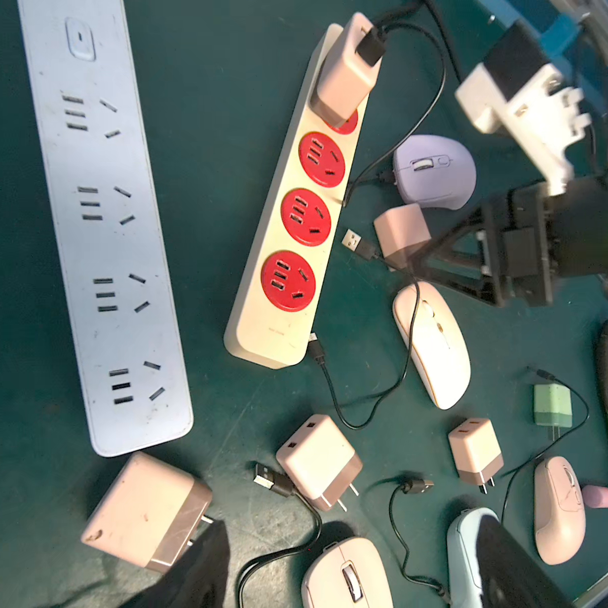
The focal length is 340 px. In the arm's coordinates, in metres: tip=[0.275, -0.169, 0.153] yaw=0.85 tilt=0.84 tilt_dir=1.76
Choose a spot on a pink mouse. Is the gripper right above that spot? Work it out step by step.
Pink mouse: pixel (347, 574)
Where the gripper would land: (225, 451)
Offset right in the image: about 0.074 m
Offset up in the image: about -0.076 m
Image right, in the arm's axes = (cos(yaw), sin(yaw)) = (cos(0.85), sin(0.85)) = (0.660, 0.751)
Image up, in the arm's axes = (-sin(yaw), cos(yaw)) = (-0.751, 0.660)
Move = offset right * image right + offset up * image up = 0.074 * (0.660, 0.751) + (-0.076) * (-0.751, 0.660) = (0.106, 0.005) m
Goal = tip + move = (0.275, -0.169) + (0.106, 0.005) = (0.381, -0.164) m
Length of the move = sqrt(0.106^2 + 0.005^2) = 0.106 m
Lined up (within 0.02 m)? 0.106 >= 0.02, so no
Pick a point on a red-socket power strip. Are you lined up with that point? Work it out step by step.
Red-socket power strip: pixel (294, 221)
Where the gripper would land: (225, 451)
Offset right in the image: about 0.027 m
Offset up in the image: about 0.134 m
Image right, in the arm's axes = (cos(yaw), sin(yaw)) = (cos(0.85), sin(0.85)) = (0.660, 0.751)
Image up, in the arm's axes = (-sin(yaw), cos(yaw)) = (-0.751, 0.660)
Move = offset right * image right + offset up * image up = 0.027 * (0.660, 0.751) + 0.134 * (-0.751, 0.660) = (-0.083, 0.109) m
Goal = tip + move = (0.275, -0.169) + (-0.083, 0.109) = (0.192, -0.060) m
Length of the move = sqrt((-0.083)^2 + 0.109^2) = 0.137 m
Lined up (within 0.02 m)? 0.137 >= 0.02, so no
